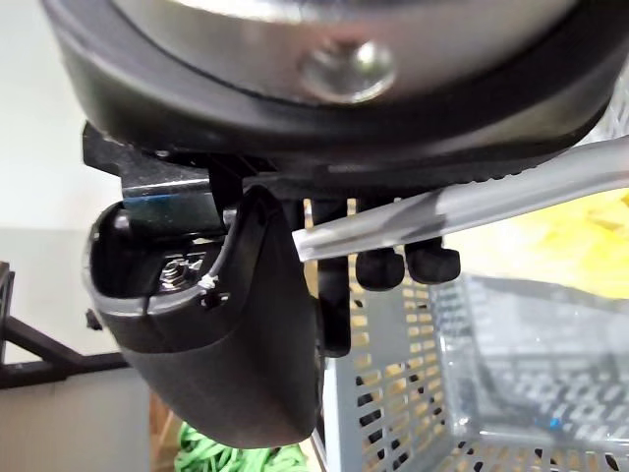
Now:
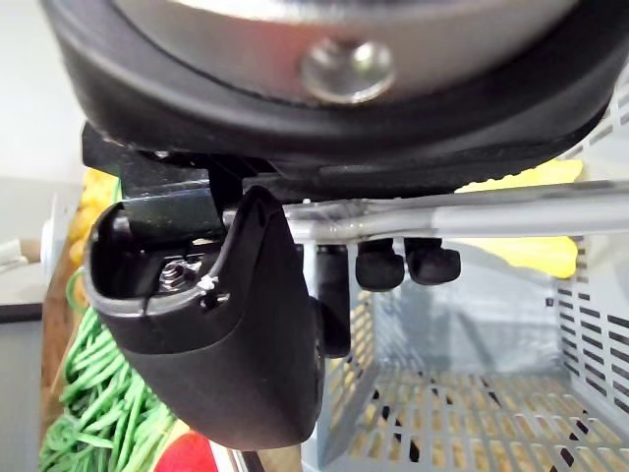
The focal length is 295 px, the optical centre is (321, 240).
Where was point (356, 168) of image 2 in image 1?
on the gripper
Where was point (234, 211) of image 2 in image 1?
on the gripper
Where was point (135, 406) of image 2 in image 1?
out of view
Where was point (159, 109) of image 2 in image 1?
on the gripper
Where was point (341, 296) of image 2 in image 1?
on the gripper
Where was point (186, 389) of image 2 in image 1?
on the gripper
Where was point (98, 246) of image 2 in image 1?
on the gripper
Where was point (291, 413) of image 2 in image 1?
on the gripper
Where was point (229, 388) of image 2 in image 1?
on the gripper
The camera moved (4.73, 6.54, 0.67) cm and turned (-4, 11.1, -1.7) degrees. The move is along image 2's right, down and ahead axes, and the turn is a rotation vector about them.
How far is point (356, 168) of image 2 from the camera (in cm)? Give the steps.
Same point in image 1: it moves with the camera, so can't triangulate
Depth ≈ 6.7 cm
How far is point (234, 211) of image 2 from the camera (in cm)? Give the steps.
Same point in image 1: it moves with the camera, so can't triangulate
Depth ≈ 6.4 cm
